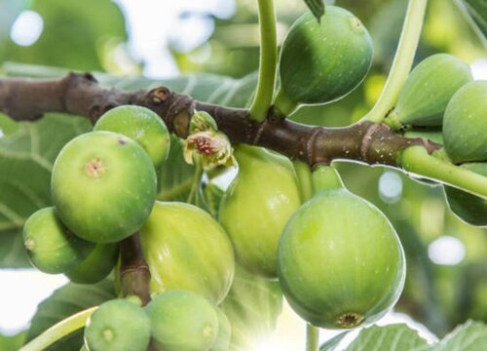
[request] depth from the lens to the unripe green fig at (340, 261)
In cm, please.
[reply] 44.1 cm
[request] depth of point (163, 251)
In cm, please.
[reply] 50.5 cm
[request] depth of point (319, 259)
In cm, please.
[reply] 44.3 cm
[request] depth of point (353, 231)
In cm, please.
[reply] 44.5 cm
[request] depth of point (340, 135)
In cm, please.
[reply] 49.4 cm
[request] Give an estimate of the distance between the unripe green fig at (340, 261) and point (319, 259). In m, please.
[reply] 0.007 m
